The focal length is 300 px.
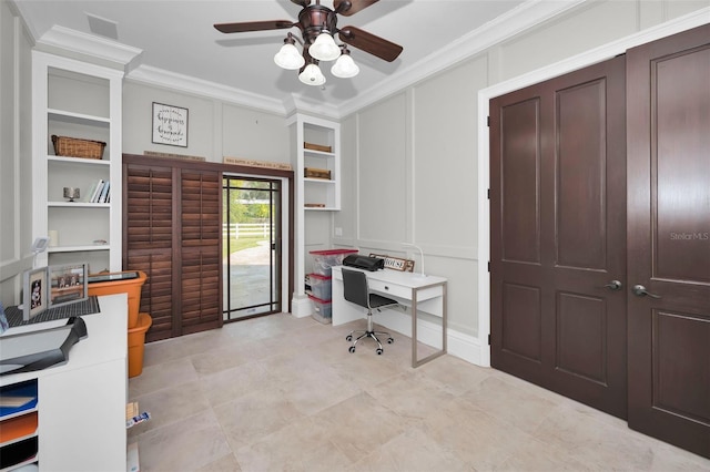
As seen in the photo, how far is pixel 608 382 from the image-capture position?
215 centimetres

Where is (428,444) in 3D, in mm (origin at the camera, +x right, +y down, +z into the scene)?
(460, 1303, 1891)

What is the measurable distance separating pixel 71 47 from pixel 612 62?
4517 mm

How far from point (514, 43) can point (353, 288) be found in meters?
2.70

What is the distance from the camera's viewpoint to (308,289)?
4473 millimetres

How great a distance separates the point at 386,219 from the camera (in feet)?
13.0

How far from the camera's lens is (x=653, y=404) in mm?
1922

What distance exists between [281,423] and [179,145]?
11.0ft

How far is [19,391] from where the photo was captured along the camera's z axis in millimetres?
1388

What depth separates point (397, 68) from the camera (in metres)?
3.46

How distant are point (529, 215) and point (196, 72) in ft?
12.8

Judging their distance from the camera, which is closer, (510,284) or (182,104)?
(510,284)

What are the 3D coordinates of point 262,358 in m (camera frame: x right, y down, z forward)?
(-0.93, 1.23, 3.05)

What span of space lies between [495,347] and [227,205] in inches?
142

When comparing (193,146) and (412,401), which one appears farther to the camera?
(193,146)

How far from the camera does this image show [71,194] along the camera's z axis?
9.52ft

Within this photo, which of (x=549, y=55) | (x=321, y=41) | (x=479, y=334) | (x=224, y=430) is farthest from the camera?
(x=479, y=334)

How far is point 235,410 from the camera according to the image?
87.8 inches

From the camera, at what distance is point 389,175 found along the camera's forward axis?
12.7ft

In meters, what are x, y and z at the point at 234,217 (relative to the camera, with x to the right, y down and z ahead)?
(-1.66, -0.25, 4.18)

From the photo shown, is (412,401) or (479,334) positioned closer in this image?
(412,401)

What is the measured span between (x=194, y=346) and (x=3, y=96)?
258 centimetres

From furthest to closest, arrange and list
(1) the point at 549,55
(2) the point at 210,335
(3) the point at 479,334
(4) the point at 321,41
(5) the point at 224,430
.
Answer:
(2) the point at 210,335 > (3) the point at 479,334 > (1) the point at 549,55 > (5) the point at 224,430 > (4) the point at 321,41
